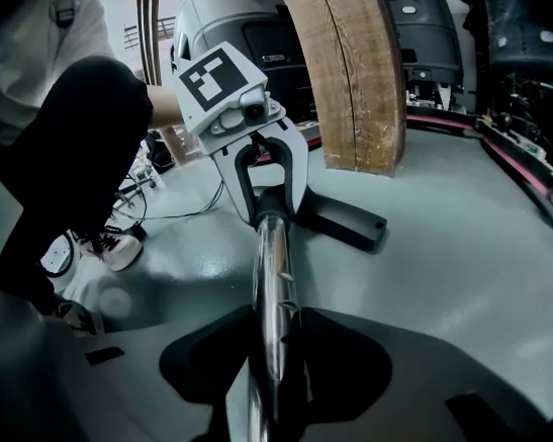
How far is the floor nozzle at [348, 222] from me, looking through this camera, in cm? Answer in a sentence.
Seen from the camera, the floor nozzle at [348, 222] lies at a depth of 16.4 cm.
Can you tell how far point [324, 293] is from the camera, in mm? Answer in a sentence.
The distance between the lens and point [324, 293] is 139 mm.
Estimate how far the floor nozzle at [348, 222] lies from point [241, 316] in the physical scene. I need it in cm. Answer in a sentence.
The distance from point [241, 316] to the floor nozzle at [348, 222] is 14.4 cm.
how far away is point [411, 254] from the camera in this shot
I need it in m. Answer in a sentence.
The distance between the lens and point [411, 254] is 0.137 m.
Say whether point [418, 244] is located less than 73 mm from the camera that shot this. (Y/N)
N
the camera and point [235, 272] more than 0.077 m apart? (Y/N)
Y
